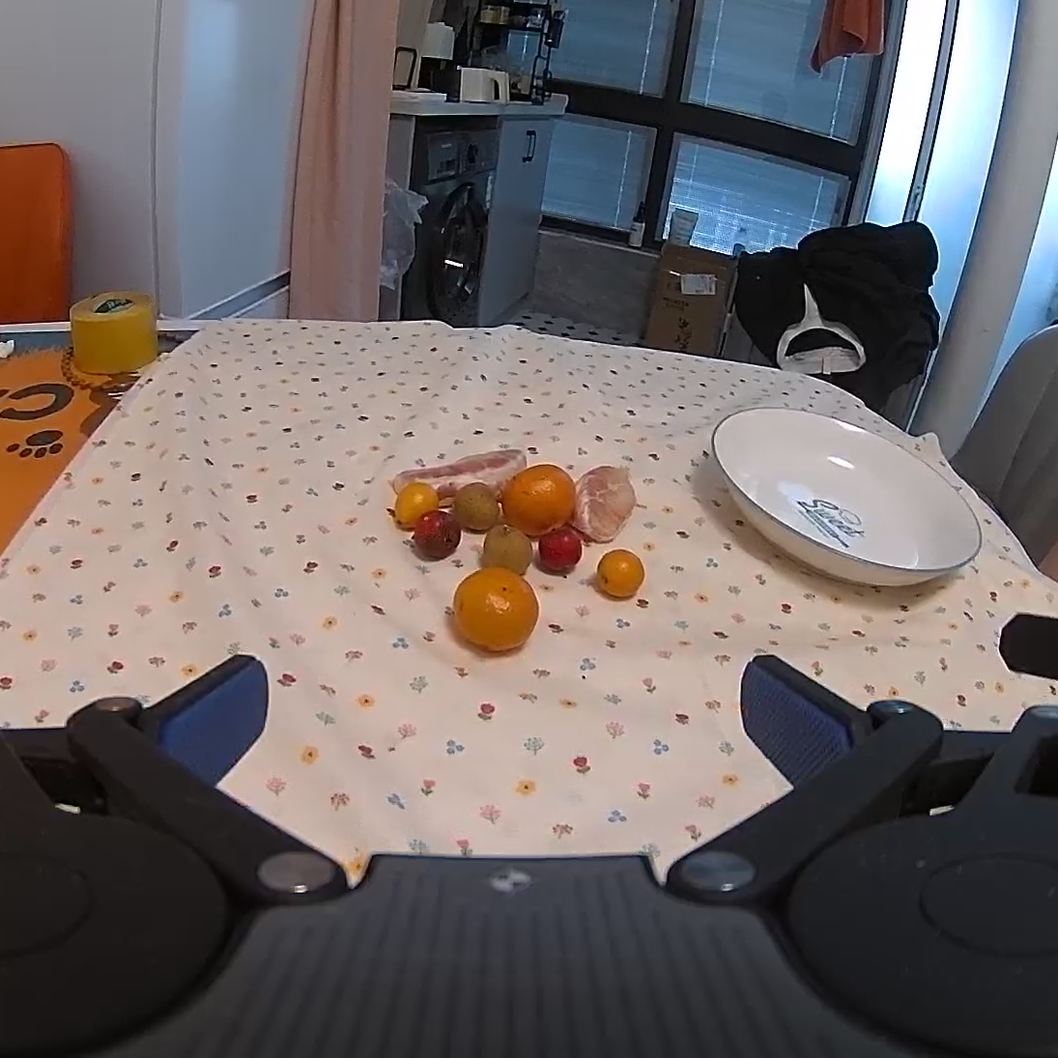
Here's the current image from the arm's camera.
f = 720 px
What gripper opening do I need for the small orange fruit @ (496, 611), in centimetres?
approx. 4.1 centimetres
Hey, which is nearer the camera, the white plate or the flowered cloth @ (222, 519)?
the flowered cloth
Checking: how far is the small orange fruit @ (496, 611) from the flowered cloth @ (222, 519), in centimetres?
approx. 17.3 centimetres
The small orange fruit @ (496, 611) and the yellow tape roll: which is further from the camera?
the yellow tape roll
